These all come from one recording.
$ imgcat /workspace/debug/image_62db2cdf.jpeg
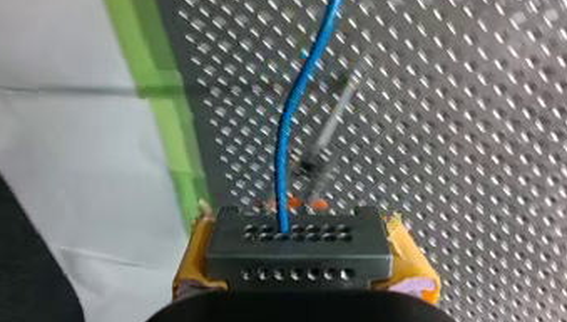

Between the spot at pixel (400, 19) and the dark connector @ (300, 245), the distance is 29 cm.
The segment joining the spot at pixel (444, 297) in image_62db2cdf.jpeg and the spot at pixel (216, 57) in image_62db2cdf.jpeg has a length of 31 cm.
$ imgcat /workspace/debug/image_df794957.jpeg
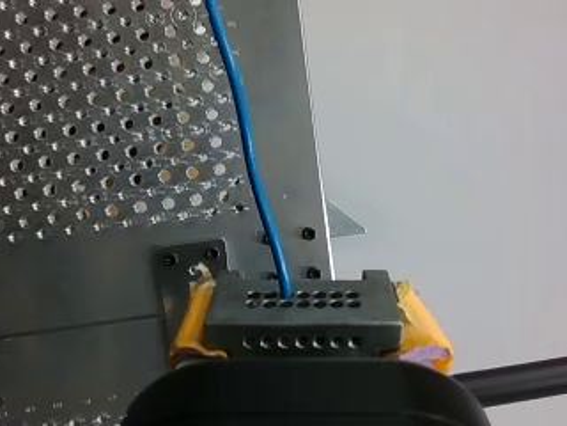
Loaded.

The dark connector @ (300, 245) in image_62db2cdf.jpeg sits 11 cm from the camera.
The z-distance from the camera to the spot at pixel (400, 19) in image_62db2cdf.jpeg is 36 cm.
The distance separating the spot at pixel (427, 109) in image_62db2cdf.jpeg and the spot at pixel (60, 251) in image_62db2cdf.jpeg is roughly 53 cm.
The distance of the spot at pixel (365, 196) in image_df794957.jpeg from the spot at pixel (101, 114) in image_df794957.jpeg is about 21 cm.
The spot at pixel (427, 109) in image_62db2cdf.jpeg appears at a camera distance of 39 cm.
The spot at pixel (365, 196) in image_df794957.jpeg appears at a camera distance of 42 cm.
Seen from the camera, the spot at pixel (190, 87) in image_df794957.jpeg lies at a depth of 39 cm.
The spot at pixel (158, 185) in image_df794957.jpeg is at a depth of 39 cm.
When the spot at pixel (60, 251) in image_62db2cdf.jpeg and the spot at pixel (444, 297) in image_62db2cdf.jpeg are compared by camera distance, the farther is the spot at pixel (60, 251) in image_62db2cdf.jpeg.
